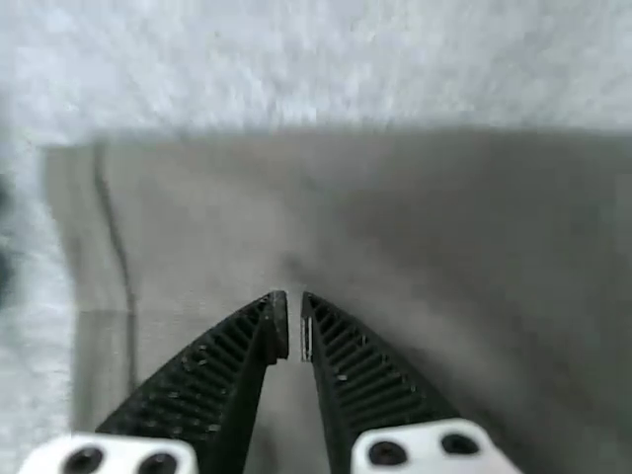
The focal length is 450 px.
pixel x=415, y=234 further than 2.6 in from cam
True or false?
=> true
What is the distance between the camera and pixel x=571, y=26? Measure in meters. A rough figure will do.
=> Approximately 0.15 m.
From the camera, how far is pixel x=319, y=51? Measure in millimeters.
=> Roughly 156 mm from the viewpoint.
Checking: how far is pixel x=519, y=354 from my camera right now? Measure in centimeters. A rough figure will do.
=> Looks like 16 cm.
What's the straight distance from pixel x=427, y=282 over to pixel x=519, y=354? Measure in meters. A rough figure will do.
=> That's roughly 0.04 m.
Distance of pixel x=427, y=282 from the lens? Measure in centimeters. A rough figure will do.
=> Looks like 16 cm.
